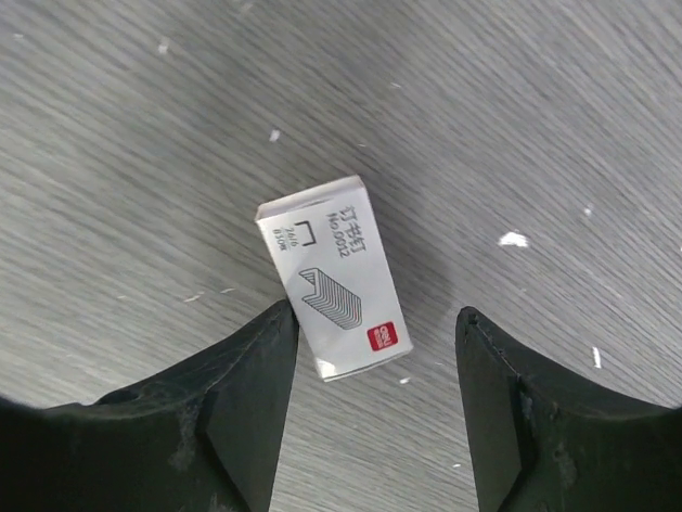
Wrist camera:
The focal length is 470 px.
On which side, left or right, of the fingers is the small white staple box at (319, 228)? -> Left
